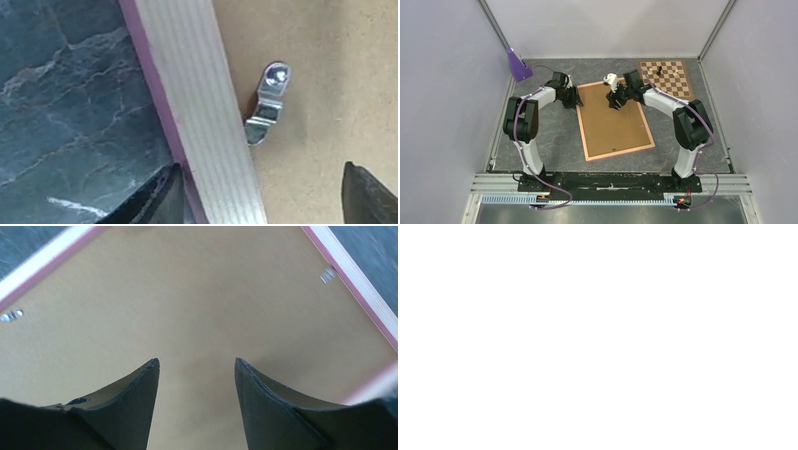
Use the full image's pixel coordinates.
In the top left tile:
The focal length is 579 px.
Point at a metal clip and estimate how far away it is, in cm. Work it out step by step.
Location: (268, 103)
Endpoints: (252, 144), (282, 62)
Apparent span = sqrt((282 - 252)^2 + (144 - 62)^2) = 87 px
Physical span ≈ 2.4 cm
Depth = focal length * physical span / apparent span = 579 * 2.4 / 87 = 16.0 cm
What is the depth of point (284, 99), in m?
0.16
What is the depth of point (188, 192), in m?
0.16
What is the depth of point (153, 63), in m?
0.13
